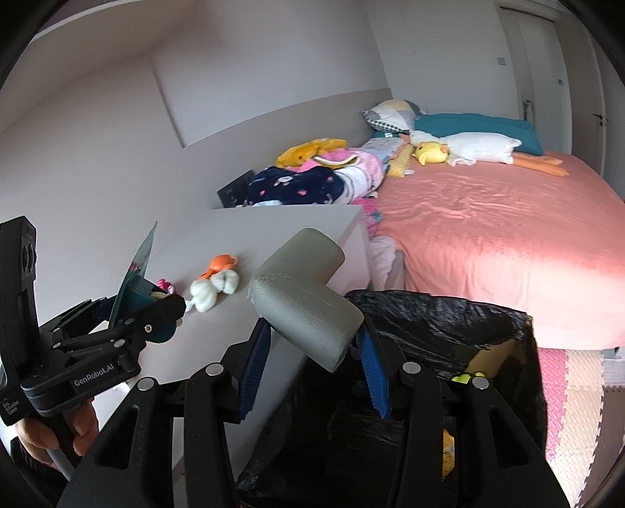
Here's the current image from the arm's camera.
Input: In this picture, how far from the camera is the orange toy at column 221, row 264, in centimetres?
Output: 35.5 centimetres
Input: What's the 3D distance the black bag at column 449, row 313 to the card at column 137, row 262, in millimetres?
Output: 379 millimetres
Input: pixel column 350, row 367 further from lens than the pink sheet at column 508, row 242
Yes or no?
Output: no
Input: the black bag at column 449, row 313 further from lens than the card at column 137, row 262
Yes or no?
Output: yes
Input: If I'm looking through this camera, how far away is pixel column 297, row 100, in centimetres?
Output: 93.5 centimetres
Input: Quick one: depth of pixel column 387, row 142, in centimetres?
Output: 140.4 centimetres
